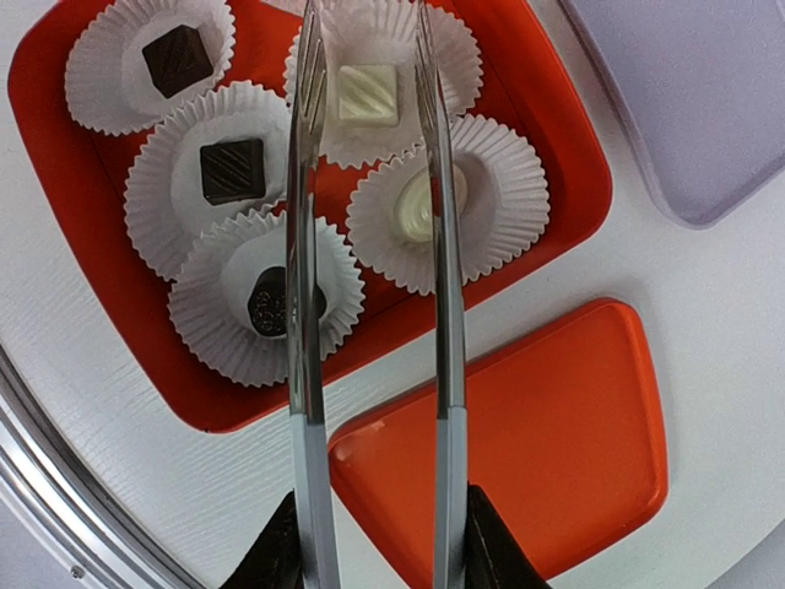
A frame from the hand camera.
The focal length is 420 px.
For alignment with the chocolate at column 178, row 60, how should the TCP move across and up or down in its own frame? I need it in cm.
8.7cm to the left, 11.3cm up

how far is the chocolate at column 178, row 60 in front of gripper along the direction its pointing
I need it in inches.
~4.7in

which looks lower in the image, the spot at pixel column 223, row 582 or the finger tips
the spot at pixel column 223, row 582

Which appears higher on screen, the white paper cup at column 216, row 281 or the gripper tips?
the white paper cup at column 216, row 281

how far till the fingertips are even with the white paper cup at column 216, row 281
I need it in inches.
~4.2in

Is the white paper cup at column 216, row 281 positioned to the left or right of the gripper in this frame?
left

